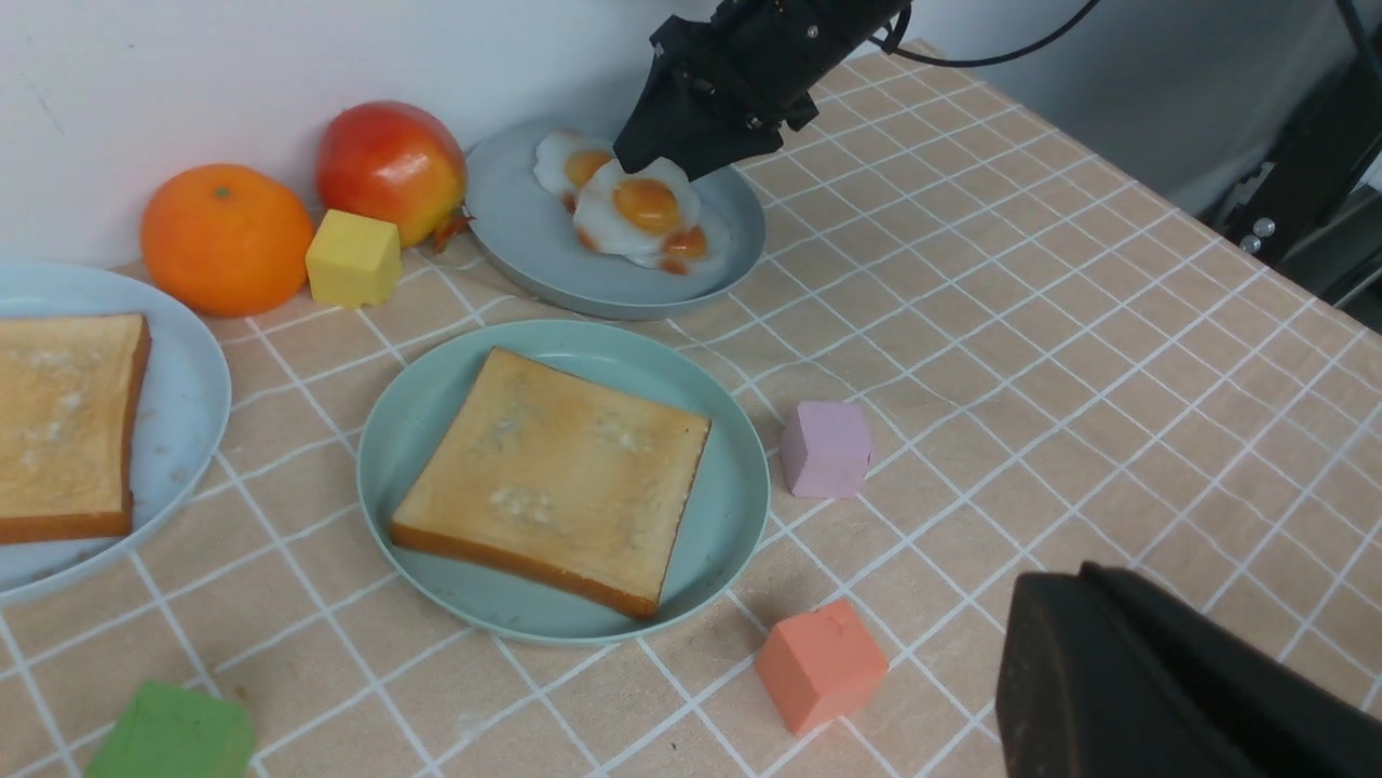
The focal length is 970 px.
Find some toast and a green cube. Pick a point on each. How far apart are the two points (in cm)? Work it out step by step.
Toast: at (549, 493), depth ≈ 43.6 cm
Green cube: at (179, 736), depth ≈ 32.7 cm
Gap across the image ≈ 12.7 cm
Depth gap = 43.6 − 32.7 = 10.9 cm
Total distance = √(gap across the image² + depth gap²) = √(12.7² + 10.9²) = 16.7 cm
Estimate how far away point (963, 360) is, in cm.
63.5
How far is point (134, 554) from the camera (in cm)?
41.1
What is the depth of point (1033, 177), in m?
0.83
